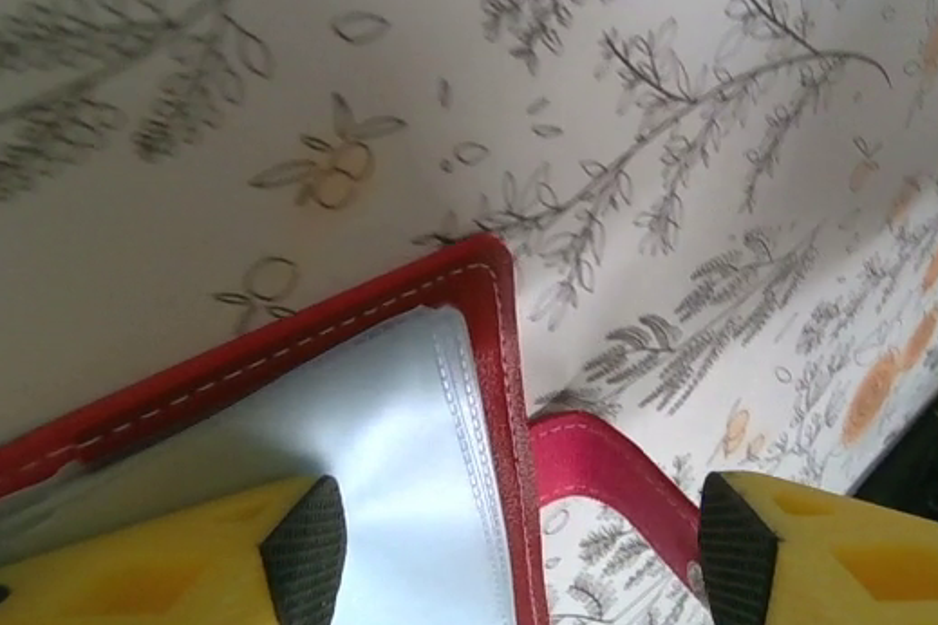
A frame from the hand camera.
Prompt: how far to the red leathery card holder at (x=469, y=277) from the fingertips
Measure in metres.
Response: 0.03

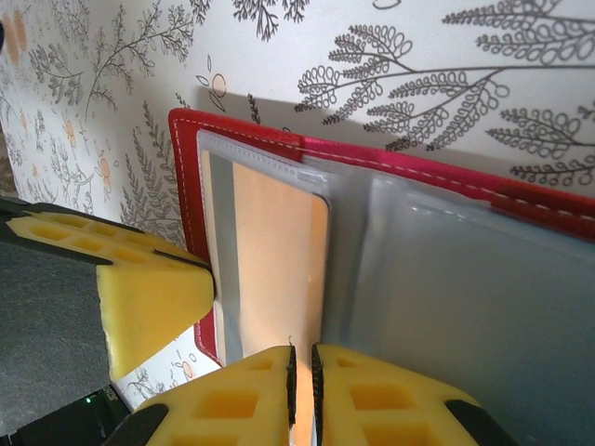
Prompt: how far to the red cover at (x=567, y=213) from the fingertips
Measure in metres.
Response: 0.07

